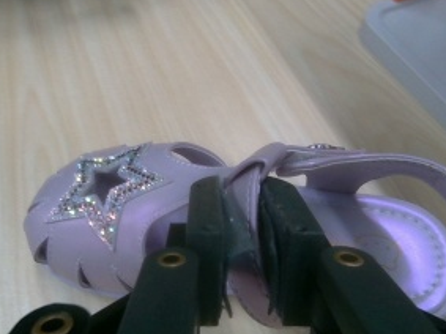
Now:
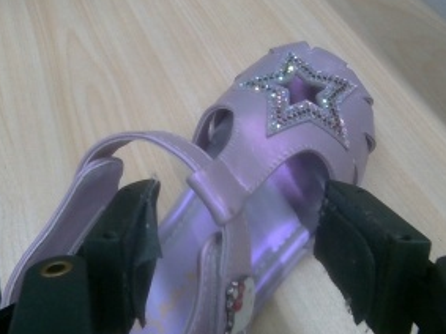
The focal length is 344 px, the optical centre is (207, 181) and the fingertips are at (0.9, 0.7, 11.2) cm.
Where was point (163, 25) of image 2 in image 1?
[120, 86]
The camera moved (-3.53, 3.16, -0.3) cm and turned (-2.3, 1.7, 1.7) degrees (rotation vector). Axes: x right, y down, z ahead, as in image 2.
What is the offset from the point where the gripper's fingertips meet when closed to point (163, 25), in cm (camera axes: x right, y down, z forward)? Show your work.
In image 1: (120, 86)
Lens distortion: small
Without the rotation = (120, 86) rotated by (2.3, -1.7, -1.7) degrees = (105, 73)
Parallax in x = 105 - 163 = -58 px
Pixels from centre = 105 - 207 = -102 px
Depth = (focal length * move right - pixels from centre * move ahead) / parallax = (344 * (-3.53) - (-102) * (-0.3)) / (-58) = (-1214.32 - 30.6) / (-58) = -1244.92 / (-58) = 21.5 cm
Right of the camera = (x - centre x) * depth / focal length = (163 - 207) * 21.5 / 344 = -2.8 cm
Down from the camera = (y - centre y) * depth / focal length = (25 - 181) * 21.5 / 344 = -9.8 cm
Offset = (right, down, depth) - fingertips = (-2.8, -9.8, 21.5) - (0.9, 0.7, 11.2) = (-3.7, -10.5, 10.3) cm
Would closing now pinch that exact spot? no
